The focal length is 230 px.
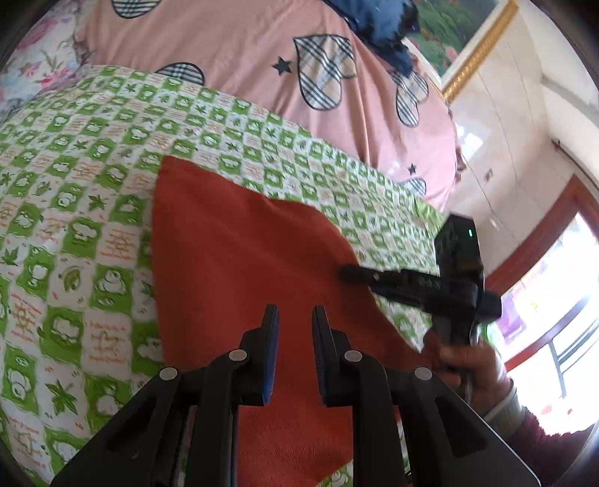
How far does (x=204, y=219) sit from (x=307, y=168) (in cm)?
33.8

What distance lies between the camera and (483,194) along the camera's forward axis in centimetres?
125.3

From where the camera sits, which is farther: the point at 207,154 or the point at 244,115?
the point at 244,115

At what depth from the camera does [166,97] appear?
323mm

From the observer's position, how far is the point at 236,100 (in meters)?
0.407

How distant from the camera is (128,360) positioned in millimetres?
118

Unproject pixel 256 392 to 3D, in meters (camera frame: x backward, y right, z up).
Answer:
(-0.063, -0.012, -0.044)

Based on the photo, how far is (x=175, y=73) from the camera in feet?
1.106

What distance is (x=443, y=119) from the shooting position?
2.029 feet

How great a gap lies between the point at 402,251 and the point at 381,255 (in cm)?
9.7

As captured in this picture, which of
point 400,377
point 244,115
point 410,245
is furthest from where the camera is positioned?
point 410,245

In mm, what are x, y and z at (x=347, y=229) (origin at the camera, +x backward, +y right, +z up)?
(-440, 104, 43)

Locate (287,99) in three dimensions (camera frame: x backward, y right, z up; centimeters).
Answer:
(-44.7, -1.6, 34.7)

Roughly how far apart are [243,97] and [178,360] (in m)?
0.517

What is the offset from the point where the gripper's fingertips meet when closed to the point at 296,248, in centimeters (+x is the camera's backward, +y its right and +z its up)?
(-11.0, 0.2, 3.8)

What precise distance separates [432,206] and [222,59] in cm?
91.5

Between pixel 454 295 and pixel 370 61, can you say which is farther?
pixel 370 61

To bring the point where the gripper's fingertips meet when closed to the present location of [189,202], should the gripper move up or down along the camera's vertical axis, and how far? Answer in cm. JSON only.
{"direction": "up", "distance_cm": 8.4}

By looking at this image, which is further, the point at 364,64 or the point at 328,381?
the point at 364,64

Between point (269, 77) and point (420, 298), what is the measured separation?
50.5 centimetres

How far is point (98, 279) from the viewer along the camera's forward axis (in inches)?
5.41

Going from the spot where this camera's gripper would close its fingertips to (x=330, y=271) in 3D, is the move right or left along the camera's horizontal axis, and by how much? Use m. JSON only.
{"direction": "right", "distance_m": 0.038}

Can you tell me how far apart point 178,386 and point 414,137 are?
820mm

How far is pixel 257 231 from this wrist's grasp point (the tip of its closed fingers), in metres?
0.121

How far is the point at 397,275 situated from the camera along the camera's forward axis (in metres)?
0.199

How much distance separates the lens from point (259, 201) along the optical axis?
26.9cm

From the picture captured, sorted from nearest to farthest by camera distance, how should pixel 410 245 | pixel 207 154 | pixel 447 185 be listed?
pixel 207 154 → pixel 410 245 → pixel 447 185
